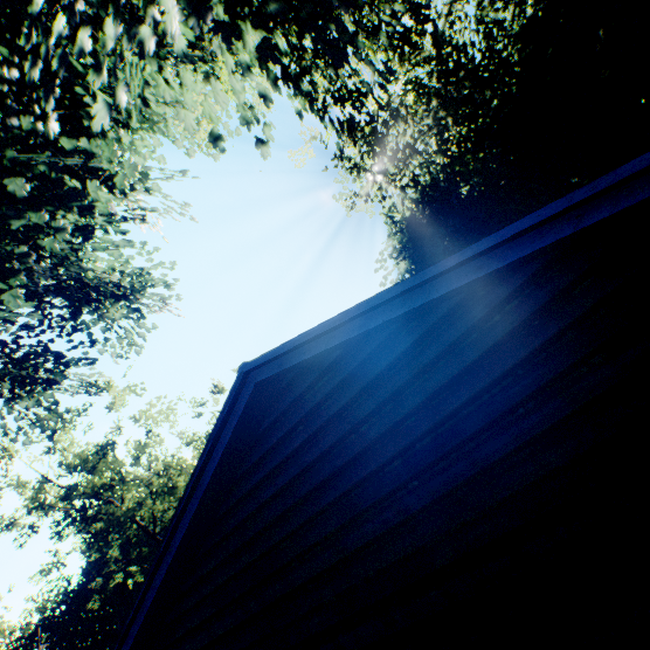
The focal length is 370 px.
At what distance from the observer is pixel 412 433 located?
10.6 ft

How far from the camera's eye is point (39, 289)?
1684 cm

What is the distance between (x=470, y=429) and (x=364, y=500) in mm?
1264

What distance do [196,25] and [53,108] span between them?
244 centimetres

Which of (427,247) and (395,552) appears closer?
(395,552)

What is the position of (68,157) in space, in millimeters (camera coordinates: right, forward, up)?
(-11847, 18158, 7727)

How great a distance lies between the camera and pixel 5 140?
1090 cm

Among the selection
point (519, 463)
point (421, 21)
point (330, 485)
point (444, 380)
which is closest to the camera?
point (519, 463)

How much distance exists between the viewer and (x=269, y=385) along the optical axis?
14.0 ft

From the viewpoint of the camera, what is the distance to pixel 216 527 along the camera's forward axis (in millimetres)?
4826

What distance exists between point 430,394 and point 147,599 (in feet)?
14.8

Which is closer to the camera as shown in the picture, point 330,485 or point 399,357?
point 399,357

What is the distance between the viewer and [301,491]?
3979 mm

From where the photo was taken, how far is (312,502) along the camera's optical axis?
12.7 feet

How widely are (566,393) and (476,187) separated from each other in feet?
61.4

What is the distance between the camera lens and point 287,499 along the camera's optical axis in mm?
4095

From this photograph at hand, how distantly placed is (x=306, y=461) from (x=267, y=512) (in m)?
0.89

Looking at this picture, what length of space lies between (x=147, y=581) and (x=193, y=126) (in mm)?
6683

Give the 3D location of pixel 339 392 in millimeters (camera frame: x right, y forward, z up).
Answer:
(160, 3831, -702)

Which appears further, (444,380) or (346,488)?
(346,488)

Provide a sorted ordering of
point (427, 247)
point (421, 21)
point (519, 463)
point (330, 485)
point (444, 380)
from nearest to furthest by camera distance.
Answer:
point (519, 463)
point (444, 380)
point (330, 485)
point (421, 21)
point (427, 247)

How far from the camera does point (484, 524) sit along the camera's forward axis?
274cm

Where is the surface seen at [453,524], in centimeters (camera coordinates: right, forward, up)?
(103, 289, -160)
